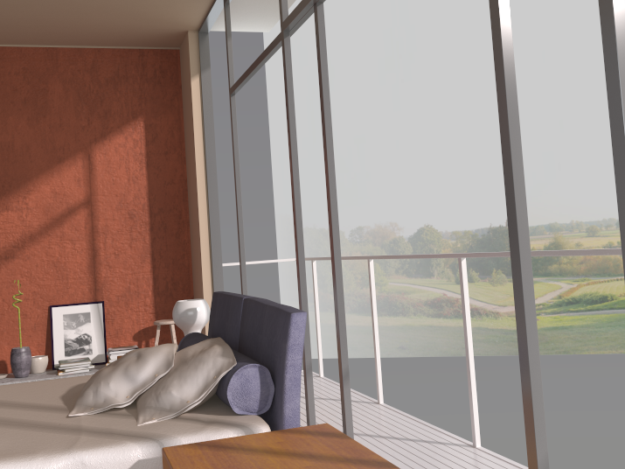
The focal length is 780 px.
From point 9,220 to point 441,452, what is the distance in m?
4.57

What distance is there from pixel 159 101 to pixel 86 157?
85 centimetres

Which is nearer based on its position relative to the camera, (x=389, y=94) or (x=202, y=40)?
(x=202, y=40)

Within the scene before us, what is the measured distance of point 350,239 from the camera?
24.2m

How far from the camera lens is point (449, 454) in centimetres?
398

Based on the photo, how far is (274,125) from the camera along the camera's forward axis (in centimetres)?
2519

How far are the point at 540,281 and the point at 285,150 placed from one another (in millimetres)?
8966

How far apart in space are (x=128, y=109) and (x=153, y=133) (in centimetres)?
31

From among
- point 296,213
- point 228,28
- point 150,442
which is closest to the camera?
point 150,442

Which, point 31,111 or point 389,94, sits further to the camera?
point 389,94

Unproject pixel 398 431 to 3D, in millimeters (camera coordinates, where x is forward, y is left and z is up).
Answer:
(4528, -496, -1137)

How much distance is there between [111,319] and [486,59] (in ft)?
58.8

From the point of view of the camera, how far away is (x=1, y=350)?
684cm

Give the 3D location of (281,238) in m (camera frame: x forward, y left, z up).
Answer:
(25.14, 1.01, -0.12)

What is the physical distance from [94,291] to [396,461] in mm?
4000

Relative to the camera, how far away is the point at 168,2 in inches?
237

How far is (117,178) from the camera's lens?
23.5 feet

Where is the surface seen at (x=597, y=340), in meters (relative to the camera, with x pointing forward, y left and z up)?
(21.47, -7.92, -2.95)

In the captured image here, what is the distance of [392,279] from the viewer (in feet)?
77.8

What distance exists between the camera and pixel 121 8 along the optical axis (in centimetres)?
611

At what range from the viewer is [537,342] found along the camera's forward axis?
6.96ft

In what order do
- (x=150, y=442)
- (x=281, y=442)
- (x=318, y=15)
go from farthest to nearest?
(x=318, y=15) → (x=150, y=442) → (x=281, y=442)
